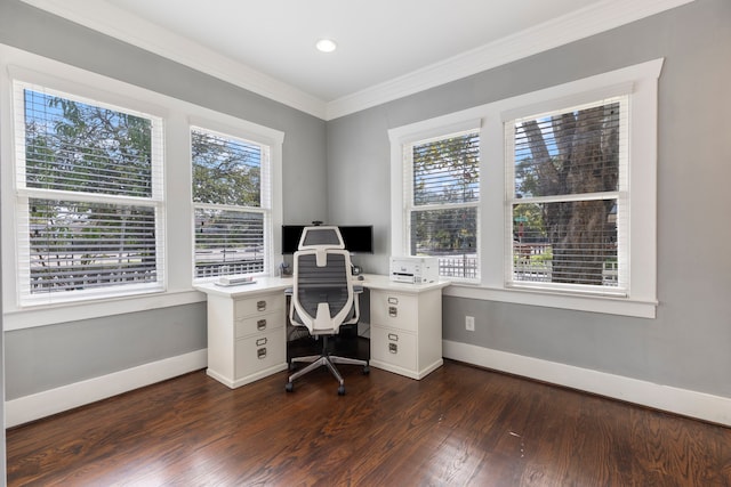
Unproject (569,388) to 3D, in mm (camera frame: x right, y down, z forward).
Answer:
(1517, 1080, 2588)

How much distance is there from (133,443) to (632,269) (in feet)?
10.9

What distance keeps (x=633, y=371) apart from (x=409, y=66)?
3.00 meters

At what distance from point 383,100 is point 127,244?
2.67 meters

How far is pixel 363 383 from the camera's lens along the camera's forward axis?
2705 millimetres

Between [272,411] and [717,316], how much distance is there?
287 cm

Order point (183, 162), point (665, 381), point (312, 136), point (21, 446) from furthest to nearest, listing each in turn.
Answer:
1. point (312, 136)
2. point (183, 162)
3. point (665, 381)
4. point (21, 446)

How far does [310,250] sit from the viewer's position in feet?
8.79

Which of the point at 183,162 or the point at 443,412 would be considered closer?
the point at 443,412

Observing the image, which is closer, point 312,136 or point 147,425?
point 147,425

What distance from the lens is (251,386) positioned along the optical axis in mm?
2682

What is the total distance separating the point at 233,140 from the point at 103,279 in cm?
160

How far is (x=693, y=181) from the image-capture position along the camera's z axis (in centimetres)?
219

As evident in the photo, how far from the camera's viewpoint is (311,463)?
1.80 meters

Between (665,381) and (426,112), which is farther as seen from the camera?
(426,112)

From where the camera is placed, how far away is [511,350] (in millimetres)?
2871

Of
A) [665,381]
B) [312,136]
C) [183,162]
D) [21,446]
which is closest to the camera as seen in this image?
[21,446]

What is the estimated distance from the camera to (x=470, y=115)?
9.98 feet

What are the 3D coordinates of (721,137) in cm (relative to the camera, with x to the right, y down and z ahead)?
(216, -65, 212)

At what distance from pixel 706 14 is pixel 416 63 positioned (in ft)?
6.36

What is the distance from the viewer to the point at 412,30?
2668mm

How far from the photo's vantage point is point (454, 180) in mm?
3221

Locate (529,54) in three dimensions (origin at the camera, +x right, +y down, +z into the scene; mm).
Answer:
(1292, -1494, 2740)
